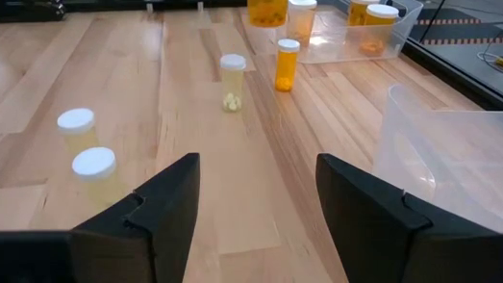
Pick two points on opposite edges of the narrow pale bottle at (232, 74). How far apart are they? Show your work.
True span ≈ 6.7 cm
Edge pixels: (232, 54), (232, 111)
Span in the image = 111 - 54 = 57 px
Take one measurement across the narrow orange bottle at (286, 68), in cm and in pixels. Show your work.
True span ≈ 6.8 cm
Edge pixels: (285, 92), (289, 39)
Span in the image = √((289 - 285)² + (92 - 39)²) = 53 px
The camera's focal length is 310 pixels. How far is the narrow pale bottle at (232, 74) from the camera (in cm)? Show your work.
Depth = focal length · true span / span in the image = 310 · 6.7 / 57 = 36.4 cm
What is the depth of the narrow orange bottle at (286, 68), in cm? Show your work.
Depth = focal length · true span / span in the image = 310 · 6.8 / 53 = 39.8 cm
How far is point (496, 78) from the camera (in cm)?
232.5
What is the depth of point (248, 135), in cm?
33.3
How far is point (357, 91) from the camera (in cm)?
41.1
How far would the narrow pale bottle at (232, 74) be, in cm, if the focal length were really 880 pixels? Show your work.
Depth = focal length · true span / span in the image = 880 · 6.7 / 57 = 103.4 cm
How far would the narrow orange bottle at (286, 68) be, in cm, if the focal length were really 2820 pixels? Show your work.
Depth = focal length · true span / span in the image = 2820 · 6.8 / 53 = 361.8 cm
